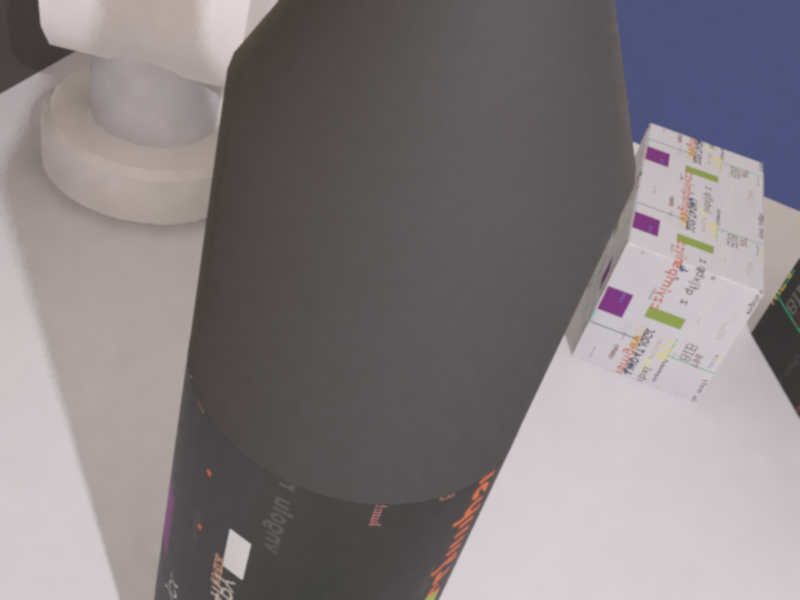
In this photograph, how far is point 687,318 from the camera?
49.0cm

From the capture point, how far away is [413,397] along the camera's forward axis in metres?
0.204

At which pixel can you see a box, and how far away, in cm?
[677, 266], 47.5 cm

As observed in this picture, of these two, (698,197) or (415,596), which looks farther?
(698,197)

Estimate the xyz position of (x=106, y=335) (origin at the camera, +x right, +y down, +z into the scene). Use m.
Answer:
(-0.135, 0.016, 0.458)

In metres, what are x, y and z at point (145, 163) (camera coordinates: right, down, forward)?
(-0.128, -0.069, 0.503)

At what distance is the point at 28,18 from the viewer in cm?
57.3

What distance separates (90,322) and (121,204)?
0.249 feet

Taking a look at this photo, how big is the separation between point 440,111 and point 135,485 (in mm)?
277

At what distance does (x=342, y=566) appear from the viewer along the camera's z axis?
0.795 feet

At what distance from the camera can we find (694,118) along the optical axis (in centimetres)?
263.6

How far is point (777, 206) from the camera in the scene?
697mm

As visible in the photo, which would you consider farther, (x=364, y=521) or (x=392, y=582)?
(x=392, y=582)

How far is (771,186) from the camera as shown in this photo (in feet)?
8.053

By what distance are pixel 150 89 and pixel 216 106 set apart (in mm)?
46

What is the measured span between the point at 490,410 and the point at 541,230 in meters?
0.050

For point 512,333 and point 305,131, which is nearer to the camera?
point 305,131

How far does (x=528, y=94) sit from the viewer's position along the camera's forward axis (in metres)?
0.173
